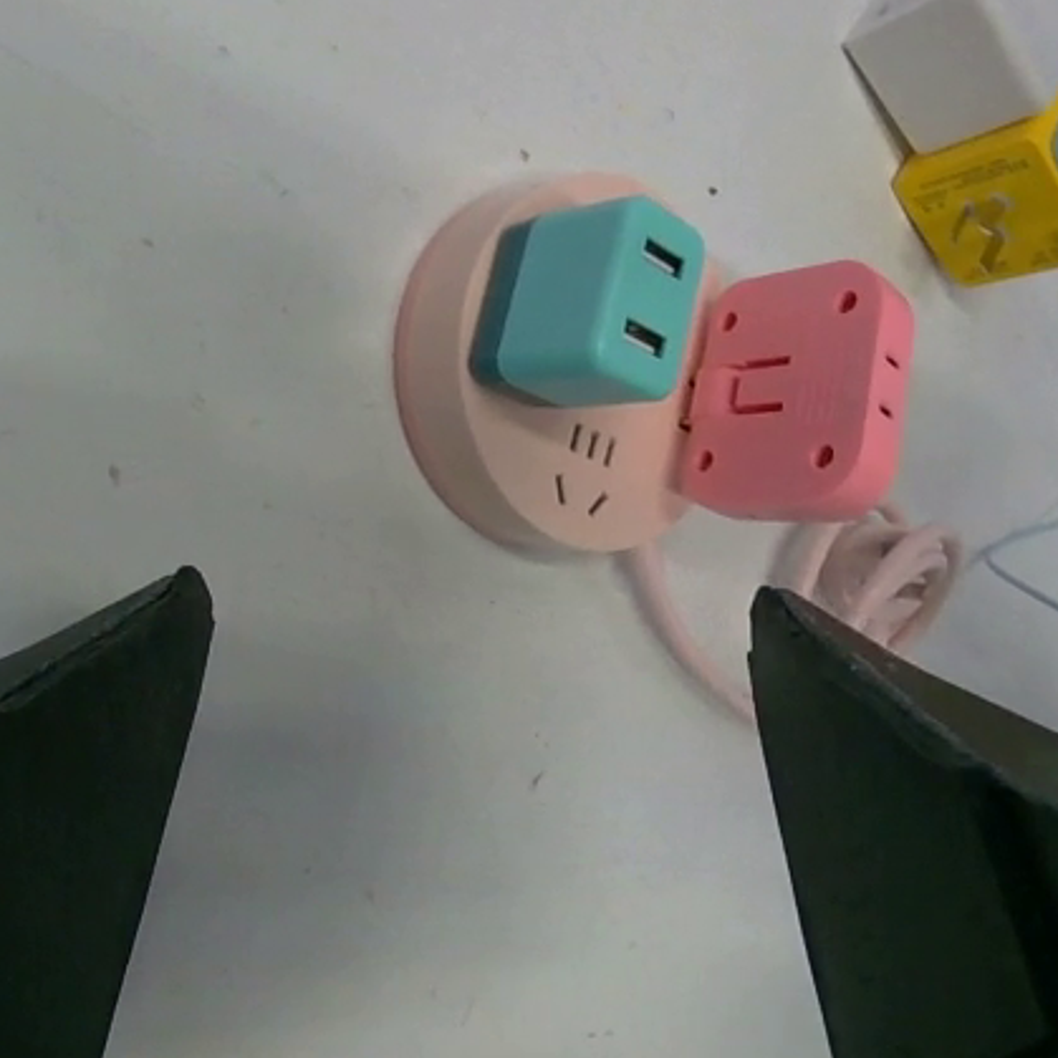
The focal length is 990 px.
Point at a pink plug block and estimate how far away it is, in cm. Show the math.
Position in the image: (796, 387)
Opposite edges: (779, 518), (812, 265)
Size in pixels = √((812 − 779)² + (518 − 265)²) = 255 px
Real size ≈ 6.6 cm
Distance from the camera = focal length × real size / size in pixels = 990 × 6.6 / 255 = 25.6 cm
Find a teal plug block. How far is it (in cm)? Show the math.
Position in the image: (589, 311)
Opposite edges: (567, 407), (611, 200)
Size in pixels = √((611 − 567)² + (407 − 200)²) = 212 px
Real size ≈ 4.7 cm
Distance from the camera = focal length × real size / size in pixels = 990 × 4.7 / 212 = 21.9 cm
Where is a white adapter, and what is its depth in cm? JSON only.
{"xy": [943, 51], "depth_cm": 34.8}
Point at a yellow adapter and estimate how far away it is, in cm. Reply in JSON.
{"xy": [1001, 215], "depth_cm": 37.2}
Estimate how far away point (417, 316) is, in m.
0.248
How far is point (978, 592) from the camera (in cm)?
44.8
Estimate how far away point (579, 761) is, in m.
0.299
